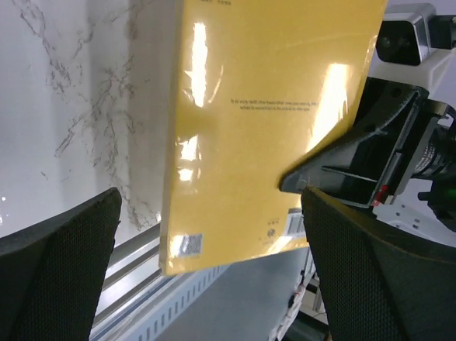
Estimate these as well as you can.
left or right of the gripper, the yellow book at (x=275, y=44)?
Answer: right
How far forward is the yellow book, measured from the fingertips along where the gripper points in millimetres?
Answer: 89 mm
